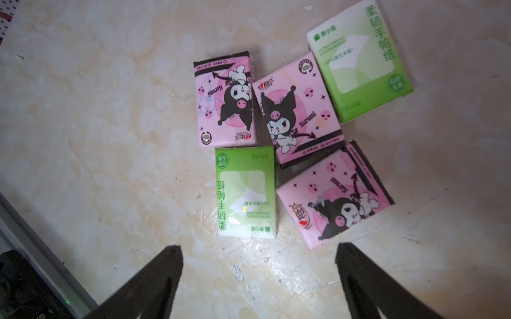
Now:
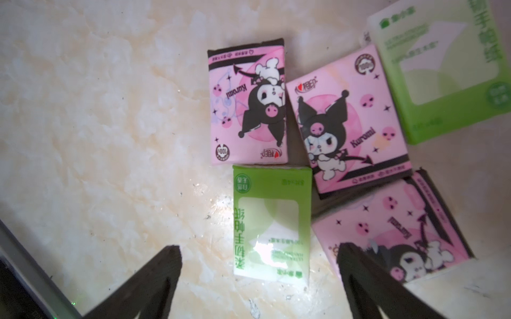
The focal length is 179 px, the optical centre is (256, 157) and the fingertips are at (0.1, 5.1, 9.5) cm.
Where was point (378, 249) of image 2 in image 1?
[325, 203]
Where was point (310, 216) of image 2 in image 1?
[274, 182]
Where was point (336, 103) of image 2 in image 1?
[287, 95]
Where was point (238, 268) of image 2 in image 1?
[221, 229]
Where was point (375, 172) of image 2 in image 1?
[318, 144]
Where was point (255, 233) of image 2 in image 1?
[233, 199]
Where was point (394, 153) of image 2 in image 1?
[330, 129]
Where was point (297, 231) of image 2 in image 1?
[265, 194]
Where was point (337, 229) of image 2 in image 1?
[295, 191]
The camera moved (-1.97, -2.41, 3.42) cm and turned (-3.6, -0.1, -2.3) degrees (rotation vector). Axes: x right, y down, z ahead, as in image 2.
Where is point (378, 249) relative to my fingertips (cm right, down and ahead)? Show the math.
Match in image 1: (325, 203)
Lens distortion: small
Corrected for the turn = (325, 203) rotated by (3.6, 0.1, 2.3) degrees = (323, 194)
Disparity in x = 323 − 378 = -55 px
Pixels from centre = 323 − 256 = 67 px
Depth = (focal length × move right − pixels from centre × move ahead) / disparity = (179 × (-1.97) − 67 × 3.42) / (-55) = (-352.63 − 229.14) / (-55) = -581.77 / (-55) = 10.6 cm
Right of the camera ≈ 7.3 cm
Down from the camera ≈ 5.1 cm
Offset = (right, down, depth) − fingertips = (7.3, 5.1, 10.6) − (0.1, 5.1, 9.5) = (7.2, 0.0, 1.1) cm
Would the fingertips close on that exact spot? no
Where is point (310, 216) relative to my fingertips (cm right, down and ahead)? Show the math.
Match in image 1: (274, 182)
Lens distortion: small
Corrected for the turn = (274, 182) rotated by (3.6, 0.1, 2.3) degrees = (273, 171)
Disparity in y = 171 − 216 = -45 px
Pixels from centre = 171 − 157 = 14 px
Depth = (focal length × move down − pixels from centre × move ahead) / disparity = (179 × (-2.41) − 14 × 3.42) / (-45) = (-431.39 − 47.88) / (-45) = -479.27 / (-45) = 10.7 cm
Right of the camera ≈ 3.2 cm
Down from the camera ≈ 3.2 cm
Offset = (right, down, depth) − fingertips = (3.2, 3.2, 10.7) − (0.1, 5.1, 9.5) = (3.1, -1.9, 1.2) cm
Would the fingertips close on that exact spot? no
